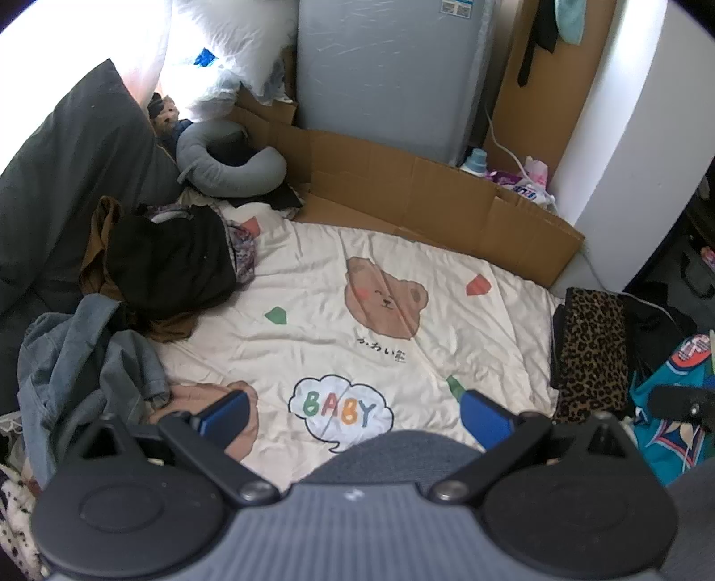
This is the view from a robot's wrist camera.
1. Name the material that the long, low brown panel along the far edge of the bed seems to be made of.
Cardboard
2. Which is nearer to us in this shot, point column 199, row 103 or point column 183, row 396?
point column 183, row 396
3. At what distance from the camera does point column 128, row 264 appear (centimetres)? Round it. Just the number.
53
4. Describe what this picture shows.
A black gripper with blue pads is held over a cream sheet printed with bears and the word BABY, with piles of clothes on the left, a leopard-print item on the right and cardboard along the back.
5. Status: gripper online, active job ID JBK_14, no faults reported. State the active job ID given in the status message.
The active job ID is JBK_14.
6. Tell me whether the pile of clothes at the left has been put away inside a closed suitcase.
No, the clothes are lying out in the open.
7. The bare blanket @ column 371, row 277: less than 30 cm from camera? (Y/N)
N.
